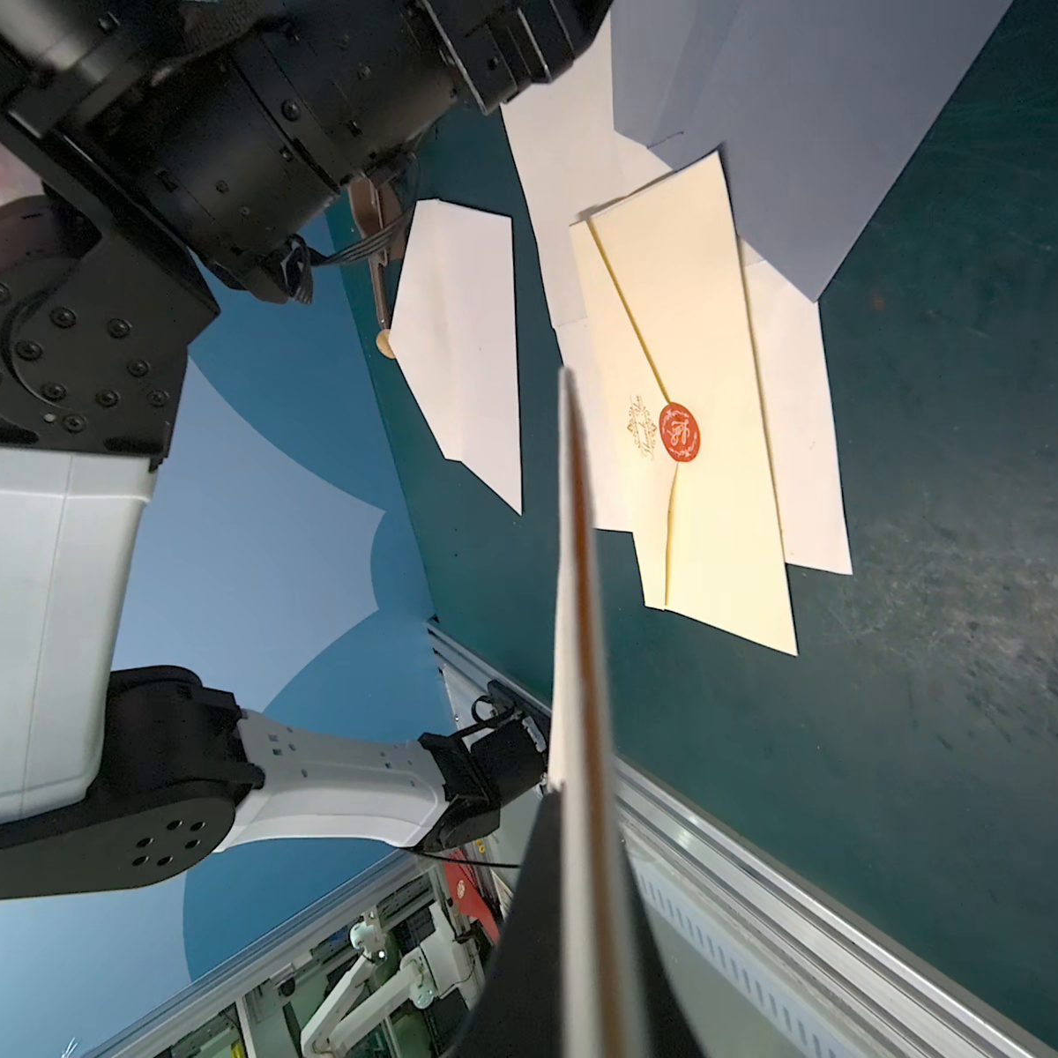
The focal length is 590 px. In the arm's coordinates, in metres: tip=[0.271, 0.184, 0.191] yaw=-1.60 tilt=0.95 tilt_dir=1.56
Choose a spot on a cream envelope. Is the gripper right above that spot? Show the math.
Cream envelope: at (659, 262)
Spot straight below the gripper: (1040, 502)
Gap right in the picture ≈ -0.175 m
Gap up in the picture ≈ 0.049 m
Picture right, in the arm's axes = (cos(yaw), sin(yaw)) = (cos(-1.60), sin(-1.60)) = (-0.029, -1.000)
Picture up, in the arm's axes = (-sin(yaw), cos(yaw)) = (1.000, -0.029)
Move = gap right × picture right + gap up × picture up = -0.175 × (-0.029, -1.000) + 0.049 × (1.000, -0.029) = (0.054, 0.174) m
Target = tip + move = (0.271, 0.184) + (0.054, 0.174) = (0.325, 0.358) m
Distance to move = √(0.054² + 0.174²) = 0.182 m
Lined up (within 0.02 m)? 0.182 ≥ 0.02, so no
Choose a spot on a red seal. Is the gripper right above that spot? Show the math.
Red seal: at (681, 438)
Spot straight below the gripper: (1040, 502)
Gap right in the picture ≈ -0.152 m
Gap up in the picture ≈ -0.030 m, after correcting for the viewing angle (in raw pixels, the point is above the landing spot)
Picture right, in the arm's axes = (cos(yaw), sin(yaw)) = (cos(-1.60), sin(-1.60)) = (-0.029, -1.000)
Picture up, in the arm's axes = (-sin(yaw), cos(yaw)) = (1.000, -0.029)
Move = gap right × picture right + gap up × picture up = -0.152 × (-0.029, -1.000) + (-0.030) × (1.000, -0.029) = (-0.026, 0.153) m
Target = tip + move = (0.271, 0.184) + (-0.026, 0.153) = (0.245, 0.337) m
Distance to move = √((-0.026)² + 0.153²) = 0.155 m
Lined up (within 0.02 m)? 0.155 ≥ 0.02, so no
